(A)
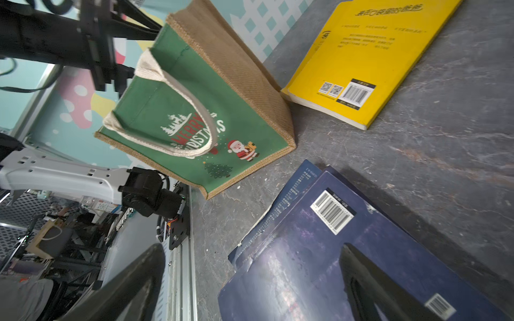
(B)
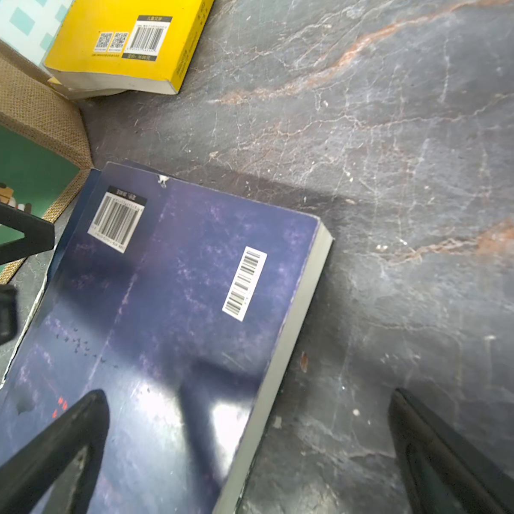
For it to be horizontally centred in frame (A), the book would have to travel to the left.
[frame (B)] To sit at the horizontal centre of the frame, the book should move right.
